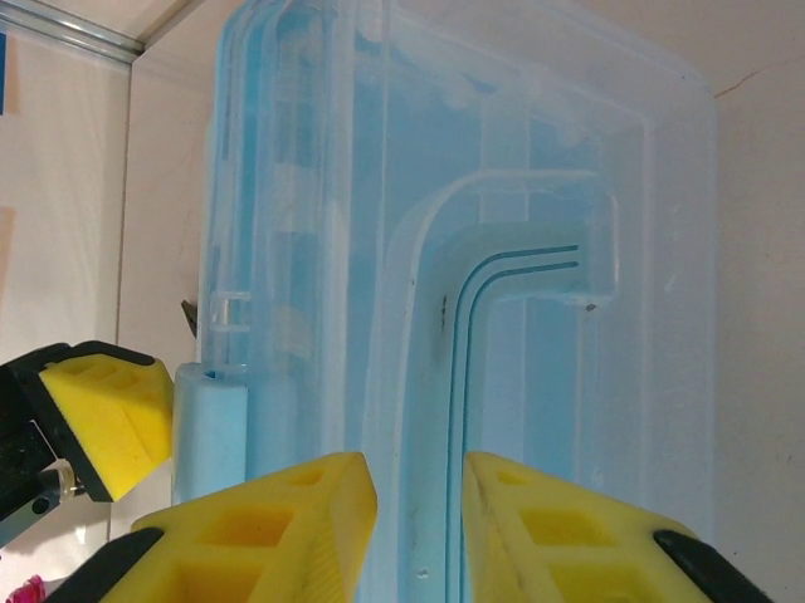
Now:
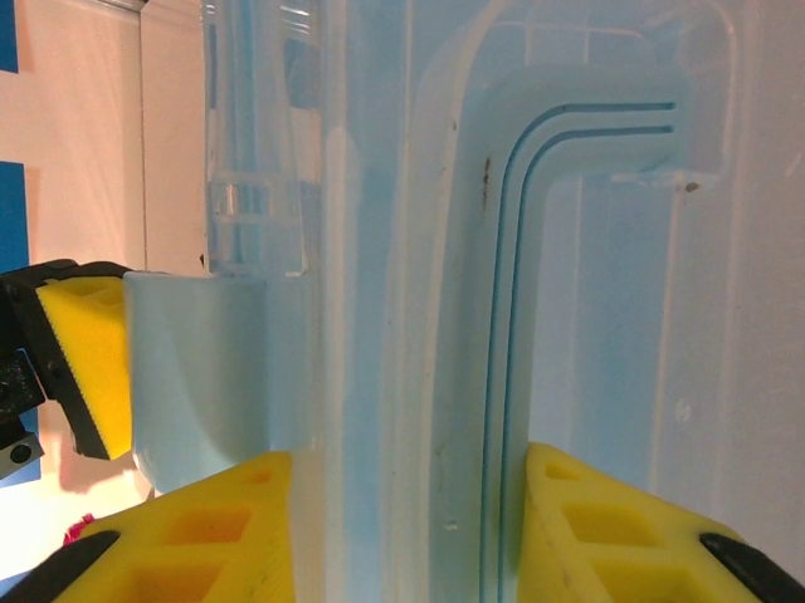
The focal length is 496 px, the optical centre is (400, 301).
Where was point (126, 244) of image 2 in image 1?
[99, 286]
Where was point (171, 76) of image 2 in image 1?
[161, 125]
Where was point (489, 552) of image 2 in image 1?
moved
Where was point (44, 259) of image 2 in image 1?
[11, 302]
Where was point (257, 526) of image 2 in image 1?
on the gripper
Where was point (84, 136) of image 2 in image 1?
[65, 179]
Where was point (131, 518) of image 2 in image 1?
on the gripper
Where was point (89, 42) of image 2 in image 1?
[78, 89]
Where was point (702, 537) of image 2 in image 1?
on the gripper
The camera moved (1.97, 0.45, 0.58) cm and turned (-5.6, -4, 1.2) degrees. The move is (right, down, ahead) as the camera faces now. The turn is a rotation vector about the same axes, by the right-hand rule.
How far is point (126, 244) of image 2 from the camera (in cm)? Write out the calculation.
In image 1: (99, 286)
Lens distortion: small
Corrected for the turn = (99, 286) rotated by (5.6, 4, -1.2) degrees = (142, 244)
Parallax in x = 142 - 126 = 16 px
Pixels from centre = 142 - 400 = -258 px
Depth = (focal length × move right - pixels from centre × move ahead) / parallax = (496 × 1.97 - (-258) × 0.58) / 16 = (977.12 - (-149.64)) / 16 = 1126.76 / 16 = 70.4 cm
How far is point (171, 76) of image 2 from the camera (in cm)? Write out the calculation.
In image 1: (161, 125)
Lens distortion: small
Corrected for the turn = (161, 125) rotated by (5.6, 4, -1.2) degrees = (190, 80)
Parallax in x = 190 - 171 = 19 px
Pixels from centre = 190 - 400 = -210 px
Depth = (focal length × move right - pixels from centre × move ahead) / parallax = (496 × 1.97 - (-210) × 0.58) / 19 = (977.12 - (-121.8)) / 19 = 1098.92 / 19 = 57.8 cm
